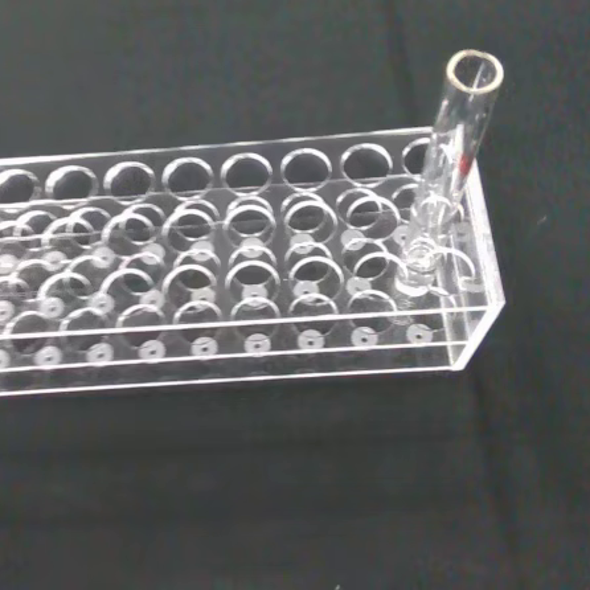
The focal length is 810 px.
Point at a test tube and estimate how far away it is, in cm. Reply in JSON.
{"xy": [472, 73], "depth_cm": 25.2}
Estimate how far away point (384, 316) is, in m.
0.351
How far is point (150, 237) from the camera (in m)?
0.368
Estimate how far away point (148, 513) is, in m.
0.341
